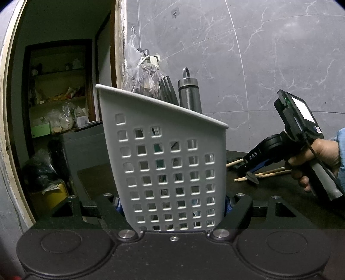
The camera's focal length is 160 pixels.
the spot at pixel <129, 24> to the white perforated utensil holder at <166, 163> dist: 108.4cm
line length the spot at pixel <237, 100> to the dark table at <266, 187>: 34.0cm
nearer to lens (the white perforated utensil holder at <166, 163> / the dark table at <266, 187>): The white perforated utensil holder
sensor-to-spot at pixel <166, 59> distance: 71.6cm
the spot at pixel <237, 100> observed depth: 51.0cm
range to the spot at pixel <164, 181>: 9.8cm
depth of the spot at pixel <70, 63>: 153.3cm
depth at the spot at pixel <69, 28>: 126.7cm
